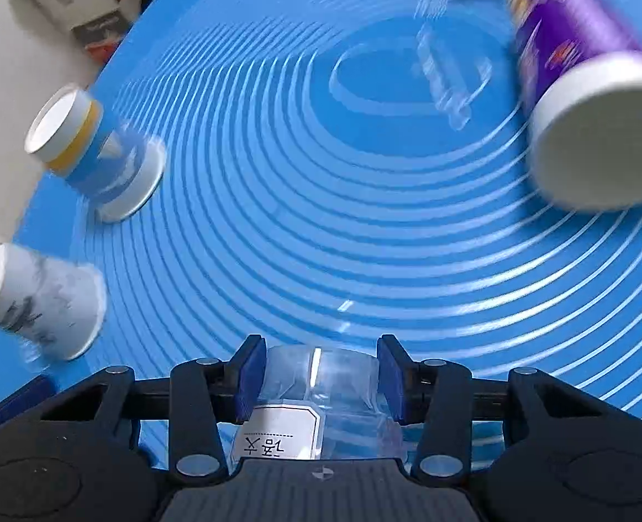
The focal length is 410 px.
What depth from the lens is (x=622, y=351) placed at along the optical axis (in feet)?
0.46

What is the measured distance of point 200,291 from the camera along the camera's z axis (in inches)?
8.79

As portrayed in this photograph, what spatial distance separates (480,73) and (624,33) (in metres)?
0.10

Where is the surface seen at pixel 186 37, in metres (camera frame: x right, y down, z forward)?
(-0.126, -0.208, 0.332)

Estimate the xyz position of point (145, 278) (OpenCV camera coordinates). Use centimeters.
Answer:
(-10.9, 1.2, 24.2)

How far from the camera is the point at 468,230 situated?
0.600 feet

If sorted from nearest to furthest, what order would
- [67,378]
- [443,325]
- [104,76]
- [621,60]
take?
[621,60] → [443,325] → [67,378] → [104,76]

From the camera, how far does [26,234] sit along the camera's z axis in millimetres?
320

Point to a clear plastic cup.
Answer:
[319, 393]

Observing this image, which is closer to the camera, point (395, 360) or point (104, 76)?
point (395, 360)

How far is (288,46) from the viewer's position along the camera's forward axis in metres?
0.27

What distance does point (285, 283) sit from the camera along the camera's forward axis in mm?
207

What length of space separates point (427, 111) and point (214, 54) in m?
0.20

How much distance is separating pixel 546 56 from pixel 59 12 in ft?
4.10

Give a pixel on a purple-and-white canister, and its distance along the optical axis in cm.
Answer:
(595, 84), 10.6 cm

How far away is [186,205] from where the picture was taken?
0.25m

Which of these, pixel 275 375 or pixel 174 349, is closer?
pixel 275 375

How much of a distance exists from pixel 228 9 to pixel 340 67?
16.6 cm

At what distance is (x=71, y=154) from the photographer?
21.2 cm
